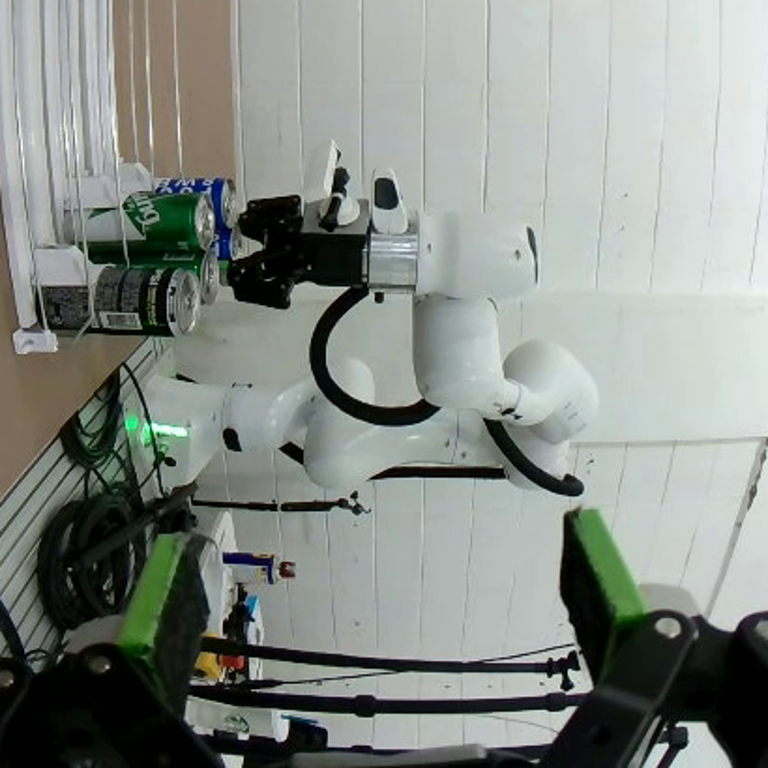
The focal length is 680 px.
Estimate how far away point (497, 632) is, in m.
2.815
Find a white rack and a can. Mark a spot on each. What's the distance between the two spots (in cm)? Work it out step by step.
White rack: at (62, 167), depth: about 55.5 cm
Can: at (150, 220), depth: about 55.6 cm
Gap in the image plane: about 10.5 cm
Depth gap = 55.6 - 55.5 = 0.1 cm
Straight-line distance = sqrt(gap in the image plane^2 + depth gap^2) = sqrt(10.5^2 + 0.1^2) = 10.5 cm
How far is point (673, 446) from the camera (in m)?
2.445
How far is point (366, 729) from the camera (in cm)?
292.5
